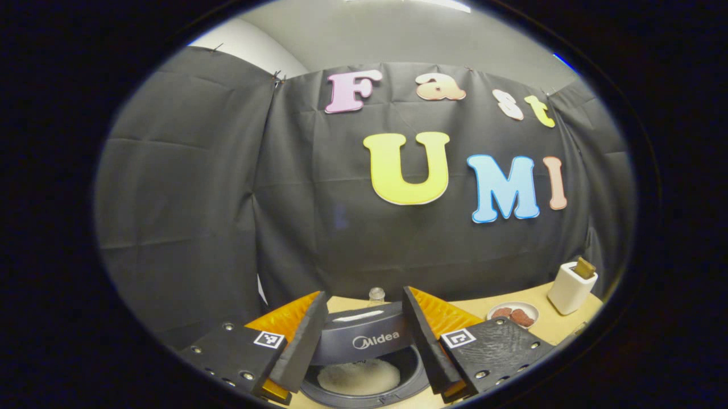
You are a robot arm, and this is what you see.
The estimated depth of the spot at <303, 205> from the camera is 0.75 m.
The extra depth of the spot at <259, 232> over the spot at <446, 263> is 0.14 m.
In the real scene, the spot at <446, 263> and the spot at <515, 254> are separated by 0.34 m, point to point.
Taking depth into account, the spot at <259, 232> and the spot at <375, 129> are 0.75 m apart.
